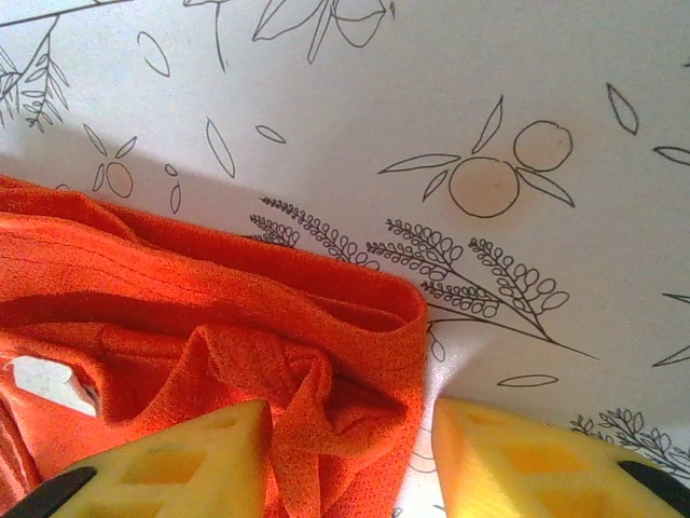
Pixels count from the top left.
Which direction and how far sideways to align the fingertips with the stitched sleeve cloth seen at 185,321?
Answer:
4 centimetres left.
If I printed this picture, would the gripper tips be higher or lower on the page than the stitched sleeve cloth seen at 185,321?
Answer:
Lower.
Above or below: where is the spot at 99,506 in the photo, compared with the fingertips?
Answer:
Below.
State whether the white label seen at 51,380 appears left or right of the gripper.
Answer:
Left.
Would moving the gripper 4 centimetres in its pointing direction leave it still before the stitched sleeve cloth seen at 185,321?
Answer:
No.
